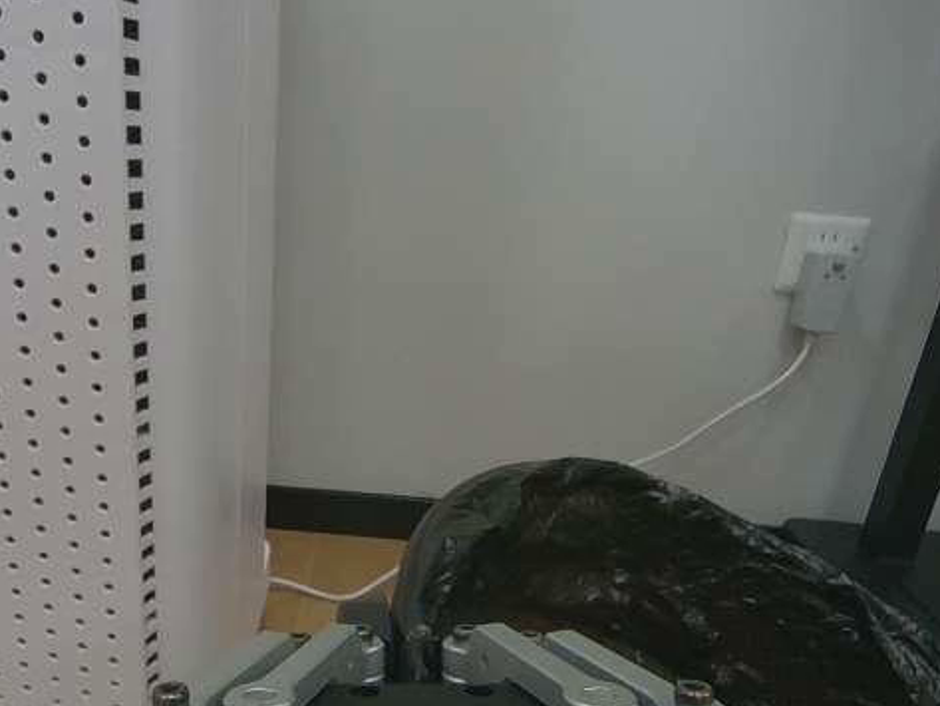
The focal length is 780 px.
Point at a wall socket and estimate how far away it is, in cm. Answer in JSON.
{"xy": [827, 235], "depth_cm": 82.6}
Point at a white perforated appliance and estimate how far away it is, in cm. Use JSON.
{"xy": [0, 152], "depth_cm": 33.2}
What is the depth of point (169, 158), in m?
0.345
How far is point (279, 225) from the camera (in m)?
0.860
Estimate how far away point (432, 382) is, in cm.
91.7
